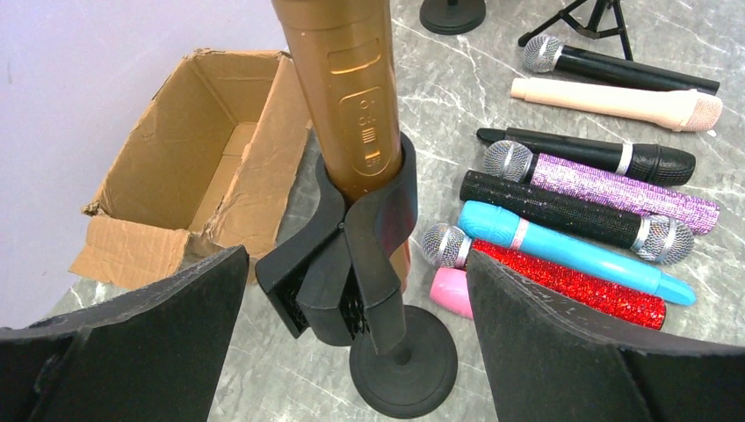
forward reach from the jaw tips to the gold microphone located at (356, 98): 3.1cm
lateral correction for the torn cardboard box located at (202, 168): left
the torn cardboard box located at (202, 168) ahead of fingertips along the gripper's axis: 29.8cm
